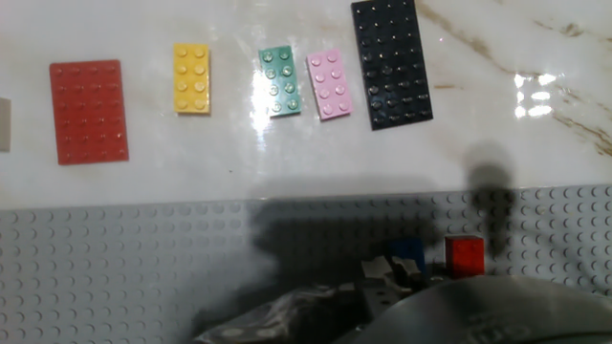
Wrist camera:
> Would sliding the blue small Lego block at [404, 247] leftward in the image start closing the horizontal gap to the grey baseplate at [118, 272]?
yes
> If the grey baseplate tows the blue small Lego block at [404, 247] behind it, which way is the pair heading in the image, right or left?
left
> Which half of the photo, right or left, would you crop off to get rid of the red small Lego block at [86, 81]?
left
